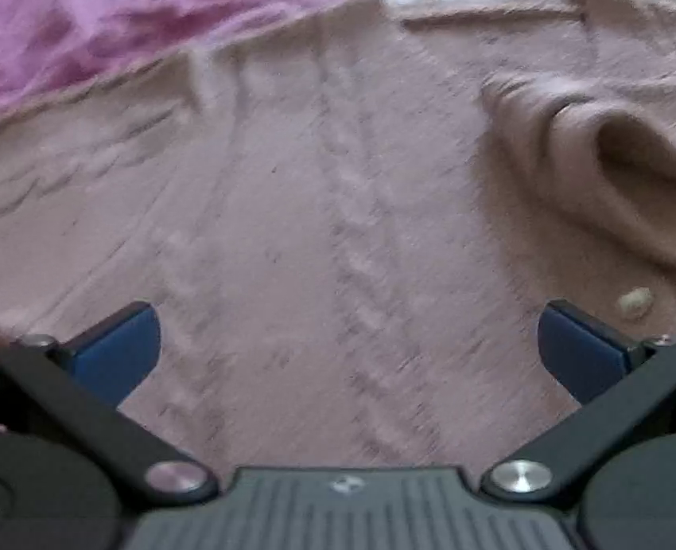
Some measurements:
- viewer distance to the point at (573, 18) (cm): 33
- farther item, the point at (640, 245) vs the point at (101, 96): point at (101, 96)
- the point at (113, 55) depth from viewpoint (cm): 35
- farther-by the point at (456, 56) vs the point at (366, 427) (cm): 12
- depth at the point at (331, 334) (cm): 23
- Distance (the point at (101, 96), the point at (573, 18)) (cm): 30
